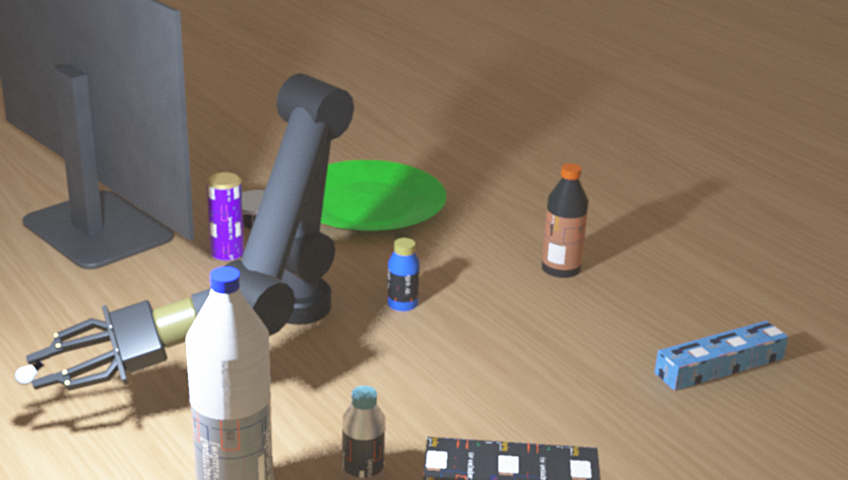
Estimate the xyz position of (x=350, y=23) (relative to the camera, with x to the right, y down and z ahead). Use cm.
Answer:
(-17.6, -51.9, 293.1)

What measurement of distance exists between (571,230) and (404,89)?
0.811m

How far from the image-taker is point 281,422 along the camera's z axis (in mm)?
1567

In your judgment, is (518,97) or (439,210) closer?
(439,210)

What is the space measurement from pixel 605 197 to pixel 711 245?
226 millimetres

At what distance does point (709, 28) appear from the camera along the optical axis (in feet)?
9.824

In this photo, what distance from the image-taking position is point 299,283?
175.3cm

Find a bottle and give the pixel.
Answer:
(363,437)

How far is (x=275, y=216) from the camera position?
5.096 feet

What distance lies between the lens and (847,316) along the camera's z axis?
184.3cm

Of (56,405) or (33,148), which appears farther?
(33,148)

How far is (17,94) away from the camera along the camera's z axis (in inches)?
80.53

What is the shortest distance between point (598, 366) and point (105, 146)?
0.814 meters

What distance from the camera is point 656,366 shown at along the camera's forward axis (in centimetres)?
168.5

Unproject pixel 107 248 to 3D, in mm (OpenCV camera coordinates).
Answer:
(-498, 13, 1922)

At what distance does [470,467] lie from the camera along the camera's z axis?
1.397m

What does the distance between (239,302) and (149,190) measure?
582 millimetres

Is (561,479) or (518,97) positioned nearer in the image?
(561,479)

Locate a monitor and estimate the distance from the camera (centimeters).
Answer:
[102,120], 185.0 centimeters
